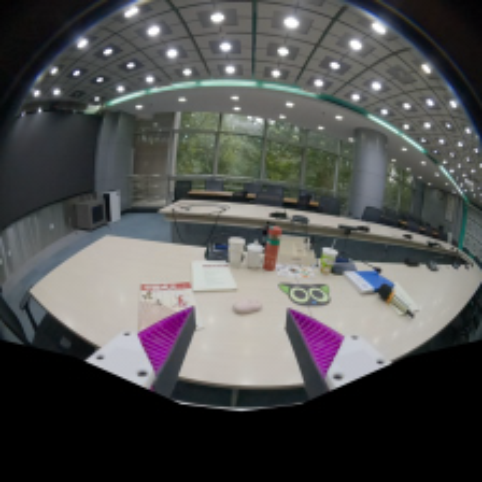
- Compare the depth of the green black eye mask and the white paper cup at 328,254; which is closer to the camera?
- the green black eye mask
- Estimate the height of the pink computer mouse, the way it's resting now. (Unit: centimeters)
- 2.8cm
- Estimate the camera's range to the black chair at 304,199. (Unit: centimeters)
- 333.5cm
